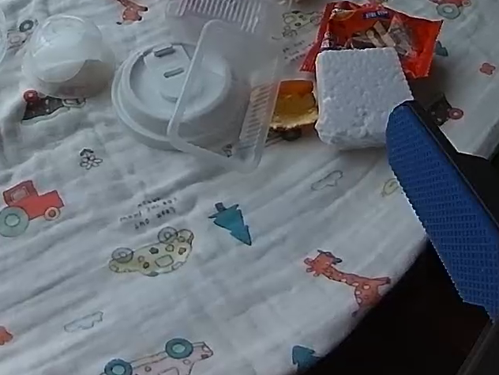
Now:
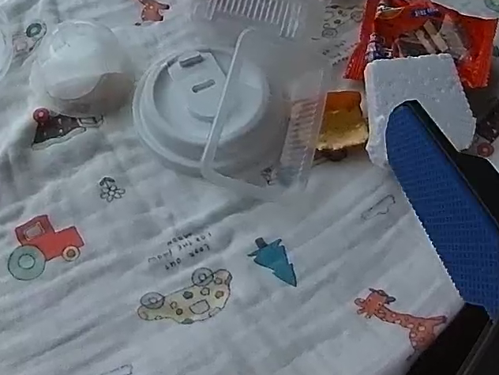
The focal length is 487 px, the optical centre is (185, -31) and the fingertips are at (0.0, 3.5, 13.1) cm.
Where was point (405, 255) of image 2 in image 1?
[350, 223]
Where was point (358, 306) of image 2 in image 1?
[307, 265]
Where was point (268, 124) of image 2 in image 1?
[229, 106]
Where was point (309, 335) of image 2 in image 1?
[261, 289]
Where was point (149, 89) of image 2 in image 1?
[126, 75]
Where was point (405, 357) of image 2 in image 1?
[350, 313]
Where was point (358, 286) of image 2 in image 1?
[307, 248]
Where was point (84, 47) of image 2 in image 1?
[71, 38]
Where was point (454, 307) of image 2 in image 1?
[398, 270]
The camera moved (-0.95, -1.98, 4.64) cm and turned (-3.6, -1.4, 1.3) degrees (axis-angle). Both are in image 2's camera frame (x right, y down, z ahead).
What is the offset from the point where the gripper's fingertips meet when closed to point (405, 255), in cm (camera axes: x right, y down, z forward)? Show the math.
In image 1: (350, 223)
Lens distortion: too large to triangulate
Estimated depth ≈ 20.2 cm
Right of the camera ≈ 11.4 cm
Down from the camera ≈ 14.8 cm
Offset = (right, down, depth) - fingertips = (11.4, 14.8, 20.2) - (0.0, 3.5, 13.1) = (11.4, 11.3, 7.1) cm
Between the fingers? no
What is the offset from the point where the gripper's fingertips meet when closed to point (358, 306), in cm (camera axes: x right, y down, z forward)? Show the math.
In image 1: (307, 265)
Lens distortion: too large to triangulate
Estimated depth ≈ 18.6 cm
Right of the camera ≈ 8.5 cm
Down from the camera ≈ 16.5 cm
Offset = (right, down, depth) - fingertips = (8.5, 16.5, 18.6) - (0.0, 3.5, 13.1) = (8.5, 13.0, 5.5) cm
Between the fingers? no
